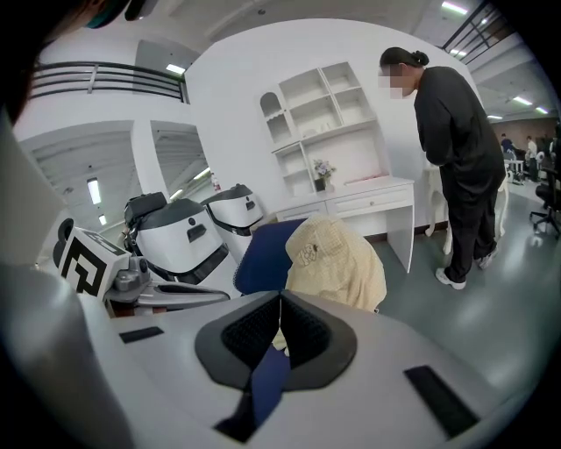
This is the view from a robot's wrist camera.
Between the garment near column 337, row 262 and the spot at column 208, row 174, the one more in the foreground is the garment near column 337, row 262.
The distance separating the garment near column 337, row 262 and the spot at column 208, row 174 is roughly 181.4 inches.
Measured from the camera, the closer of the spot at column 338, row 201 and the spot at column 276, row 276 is the spot at column 276, row 276.
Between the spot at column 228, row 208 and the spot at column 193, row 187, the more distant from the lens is the spot at column 193, row 187.
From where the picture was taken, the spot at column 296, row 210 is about 36.5 inches away.
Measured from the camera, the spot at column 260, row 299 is 3.4 inches away.
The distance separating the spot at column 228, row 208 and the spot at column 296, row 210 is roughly 24.2 inches.
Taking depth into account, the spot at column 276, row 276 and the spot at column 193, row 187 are 204.4 inches apart.
